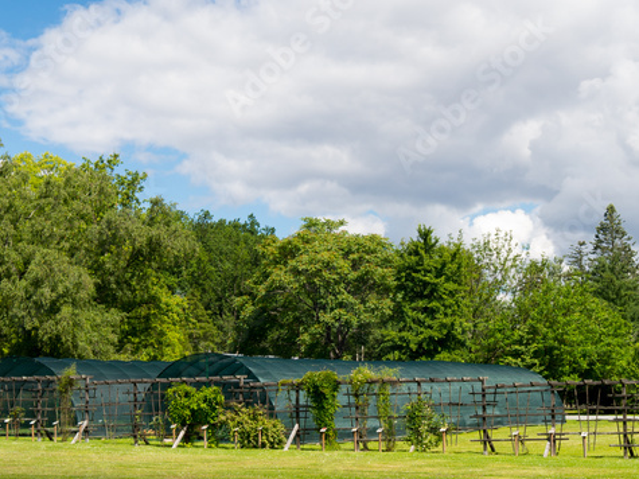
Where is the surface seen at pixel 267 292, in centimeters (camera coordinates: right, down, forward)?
(-348, 359, 6639)

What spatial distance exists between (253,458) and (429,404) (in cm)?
708

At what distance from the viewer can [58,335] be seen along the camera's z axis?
5532 centimetres

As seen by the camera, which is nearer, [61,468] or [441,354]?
[61,468]

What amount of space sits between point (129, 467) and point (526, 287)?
56.7m

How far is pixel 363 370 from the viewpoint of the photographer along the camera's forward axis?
112 feet

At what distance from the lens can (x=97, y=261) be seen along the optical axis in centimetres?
6248

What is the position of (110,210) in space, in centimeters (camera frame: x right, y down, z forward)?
(-1316, -177, 6391)

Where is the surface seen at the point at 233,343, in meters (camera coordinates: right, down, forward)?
(-6.14, 7.50, 71.00)

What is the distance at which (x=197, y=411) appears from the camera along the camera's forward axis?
35.1 m

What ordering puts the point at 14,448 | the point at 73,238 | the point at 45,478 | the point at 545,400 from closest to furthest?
the point at 45,478 → the point at 14,448 → the point at 545,400 → the point at 73,238

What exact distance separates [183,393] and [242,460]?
8.11m

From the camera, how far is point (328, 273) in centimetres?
6286

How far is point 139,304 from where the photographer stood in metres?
64.7

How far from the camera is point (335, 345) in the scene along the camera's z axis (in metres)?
65.3

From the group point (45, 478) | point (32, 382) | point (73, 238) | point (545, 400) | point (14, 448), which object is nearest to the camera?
point (45, 478)

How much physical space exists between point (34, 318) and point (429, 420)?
3009 cm

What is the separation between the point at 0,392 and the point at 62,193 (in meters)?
23.7

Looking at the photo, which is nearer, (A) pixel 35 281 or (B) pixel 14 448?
(B) pixel 14 448

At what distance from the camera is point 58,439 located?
39.1 m

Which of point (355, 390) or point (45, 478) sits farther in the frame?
point (355, 390)

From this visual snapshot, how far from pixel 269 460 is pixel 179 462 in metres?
2.49

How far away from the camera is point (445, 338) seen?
59.6 meters
